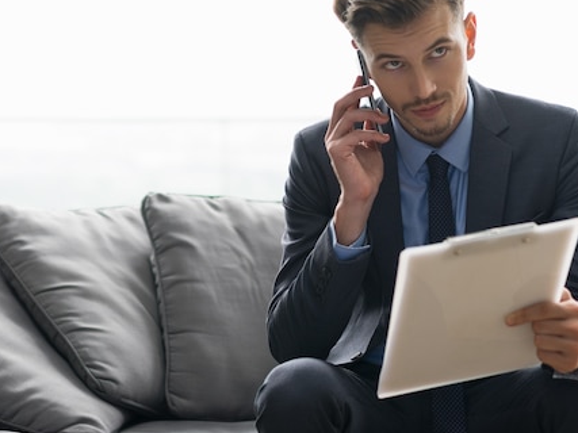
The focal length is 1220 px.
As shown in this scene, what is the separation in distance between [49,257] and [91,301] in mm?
141

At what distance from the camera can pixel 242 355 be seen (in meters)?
2.82

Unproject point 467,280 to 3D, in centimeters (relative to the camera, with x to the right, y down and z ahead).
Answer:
(26, 10, 181)

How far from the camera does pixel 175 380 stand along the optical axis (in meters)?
2.78

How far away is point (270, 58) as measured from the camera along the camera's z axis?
647 cm

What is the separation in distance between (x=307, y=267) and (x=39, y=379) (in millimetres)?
702

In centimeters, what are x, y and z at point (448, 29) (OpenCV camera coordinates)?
(29, -34, 218)

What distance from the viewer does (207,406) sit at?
2771 mm

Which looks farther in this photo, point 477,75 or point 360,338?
point 477,75

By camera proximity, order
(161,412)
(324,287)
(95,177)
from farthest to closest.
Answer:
(95,177) > (161,412) > (324,287)

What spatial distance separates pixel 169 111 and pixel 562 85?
2189mm

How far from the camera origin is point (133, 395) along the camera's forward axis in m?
2.73

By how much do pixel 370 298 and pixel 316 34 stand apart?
4.16 m

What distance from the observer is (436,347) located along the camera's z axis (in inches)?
74.3

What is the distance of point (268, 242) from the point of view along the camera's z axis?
3003mm

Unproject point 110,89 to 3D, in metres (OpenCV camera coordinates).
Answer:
(-1.00, -0.71, 6.85)

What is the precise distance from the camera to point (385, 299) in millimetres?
2323

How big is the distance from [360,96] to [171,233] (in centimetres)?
85

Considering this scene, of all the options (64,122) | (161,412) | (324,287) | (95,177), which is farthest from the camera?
(95,177)

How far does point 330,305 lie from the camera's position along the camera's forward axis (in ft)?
7.24

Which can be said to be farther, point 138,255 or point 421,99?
point 138,255

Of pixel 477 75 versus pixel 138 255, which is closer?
pixel 138 255

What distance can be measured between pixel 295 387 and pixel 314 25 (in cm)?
446
